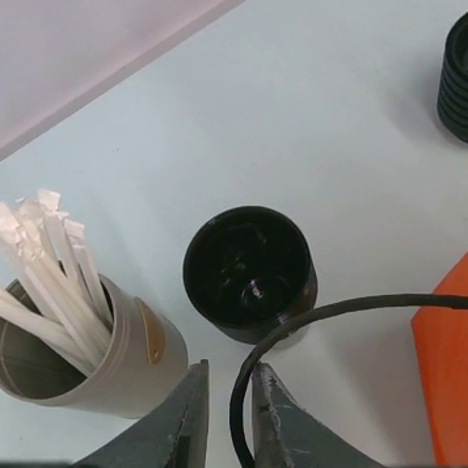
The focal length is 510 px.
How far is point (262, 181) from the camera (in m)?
0.525
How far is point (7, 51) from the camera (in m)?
0.539
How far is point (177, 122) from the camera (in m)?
0.571
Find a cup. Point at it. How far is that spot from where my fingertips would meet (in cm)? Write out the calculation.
Where the fingertips would meet: at (227, 370), depth ≈ 14.9 cm
Cup: at (248, 266), depth ≈ 41.6 cm
Forward = object depth - fingertip depth = 41.6 - 14.9 = 26.7 cm
Right of the fingertips ≈ 1.4 cm
Down from the fingertips ≈ -5.2 cm
Straight-line distance = √(forward² + right² + down²) = √(26.7² + 1.4² + (-5.2)²) = 27.2 cm
